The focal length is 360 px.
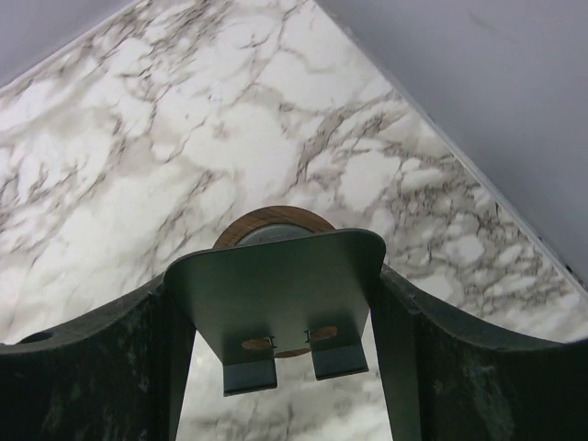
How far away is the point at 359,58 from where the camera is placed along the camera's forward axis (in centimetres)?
32.0

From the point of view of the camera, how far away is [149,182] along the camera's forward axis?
1.019 ft

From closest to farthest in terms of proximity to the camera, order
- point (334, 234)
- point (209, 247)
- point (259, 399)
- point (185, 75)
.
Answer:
point (334, 234) → point (259, 399) → point (209, 247) → point (185, 75)

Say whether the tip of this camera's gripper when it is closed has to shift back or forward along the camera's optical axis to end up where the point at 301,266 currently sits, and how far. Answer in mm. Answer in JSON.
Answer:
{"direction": "back", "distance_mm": 37}

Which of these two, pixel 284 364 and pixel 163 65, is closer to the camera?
pixel 284 364

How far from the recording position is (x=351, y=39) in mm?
325

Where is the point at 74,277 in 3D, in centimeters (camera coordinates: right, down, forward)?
(-18.7, 4.5, 30.0)

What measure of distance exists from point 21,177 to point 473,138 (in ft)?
1.30

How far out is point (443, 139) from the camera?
0.992ft

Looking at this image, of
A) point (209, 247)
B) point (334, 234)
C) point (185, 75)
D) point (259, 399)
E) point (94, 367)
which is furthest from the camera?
point (185, 75)

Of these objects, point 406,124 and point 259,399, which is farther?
point 406,124

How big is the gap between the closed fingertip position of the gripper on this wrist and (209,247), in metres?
0.16

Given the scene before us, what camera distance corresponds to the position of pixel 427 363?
80 mm

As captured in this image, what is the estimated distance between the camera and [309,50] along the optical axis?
12.75 inches

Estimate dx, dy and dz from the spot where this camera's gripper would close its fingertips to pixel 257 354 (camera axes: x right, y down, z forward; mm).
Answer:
(-12, 39, 12)

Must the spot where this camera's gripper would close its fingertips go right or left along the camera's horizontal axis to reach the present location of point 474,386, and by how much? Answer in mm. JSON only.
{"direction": "right", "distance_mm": 35}

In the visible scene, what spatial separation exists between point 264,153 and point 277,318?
0.645 ft

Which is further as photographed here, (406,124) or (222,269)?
(406,124)

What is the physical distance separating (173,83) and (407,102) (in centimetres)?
21.0

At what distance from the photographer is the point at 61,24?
335mm

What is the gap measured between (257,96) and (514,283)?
262 millimetres

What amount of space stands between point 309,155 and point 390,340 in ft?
0.71

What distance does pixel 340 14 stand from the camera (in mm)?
333

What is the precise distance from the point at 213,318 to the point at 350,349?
7.1cm

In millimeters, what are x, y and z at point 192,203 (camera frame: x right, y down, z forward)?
(-88, -17, 305)

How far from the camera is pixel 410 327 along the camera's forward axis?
0.09 metres

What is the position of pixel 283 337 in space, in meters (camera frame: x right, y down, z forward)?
(-0.006, 0.049, 0.153)
